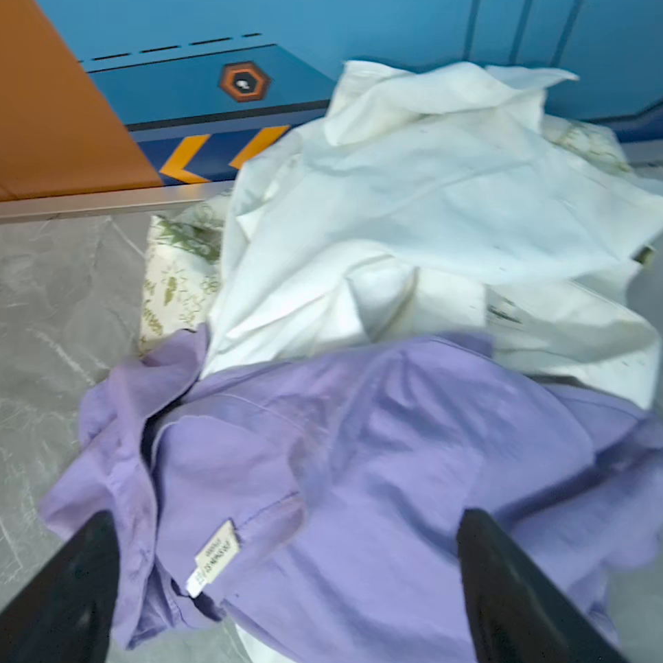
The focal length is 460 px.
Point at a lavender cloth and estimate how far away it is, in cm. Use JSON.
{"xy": [342, 451], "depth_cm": 23.3}
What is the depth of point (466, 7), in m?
0.339
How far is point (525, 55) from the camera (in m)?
0.375
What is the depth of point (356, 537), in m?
0.232
